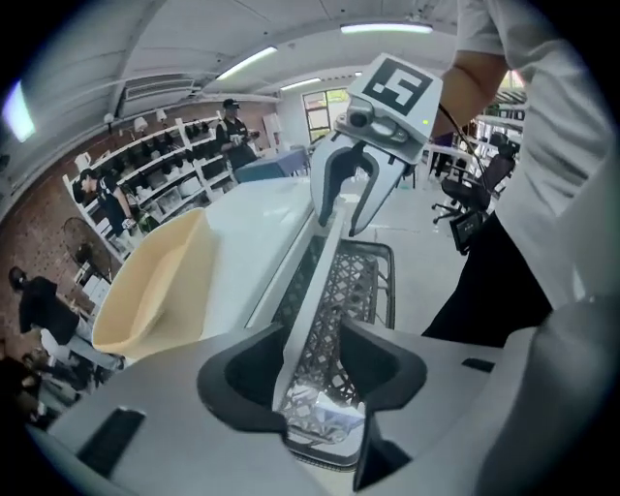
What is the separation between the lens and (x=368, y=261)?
0.478 metres

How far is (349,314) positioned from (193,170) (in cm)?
333.2

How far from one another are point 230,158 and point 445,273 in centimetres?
288.1

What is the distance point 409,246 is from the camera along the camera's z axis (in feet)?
4.282

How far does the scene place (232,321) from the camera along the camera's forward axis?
109 millimetres

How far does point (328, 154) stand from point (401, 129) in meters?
0.085

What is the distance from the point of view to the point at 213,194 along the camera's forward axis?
2650 mm

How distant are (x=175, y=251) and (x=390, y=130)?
1.038 ft

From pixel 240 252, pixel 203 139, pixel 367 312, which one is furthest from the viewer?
pixel 203 139

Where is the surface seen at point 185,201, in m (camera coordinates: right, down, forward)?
(-2.254, -0.877, 2.101)

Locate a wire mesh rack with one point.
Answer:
(366,281)

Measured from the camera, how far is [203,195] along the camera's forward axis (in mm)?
2692

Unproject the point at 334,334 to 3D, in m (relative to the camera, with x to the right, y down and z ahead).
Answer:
(0.061, 0.213, 0.337)

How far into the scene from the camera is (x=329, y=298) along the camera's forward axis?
409mm

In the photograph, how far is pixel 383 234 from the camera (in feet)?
4.877

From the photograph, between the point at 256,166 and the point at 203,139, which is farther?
the point at 203,139

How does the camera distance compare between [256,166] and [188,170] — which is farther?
[188,170]

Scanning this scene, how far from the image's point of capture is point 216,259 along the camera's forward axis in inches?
6.03
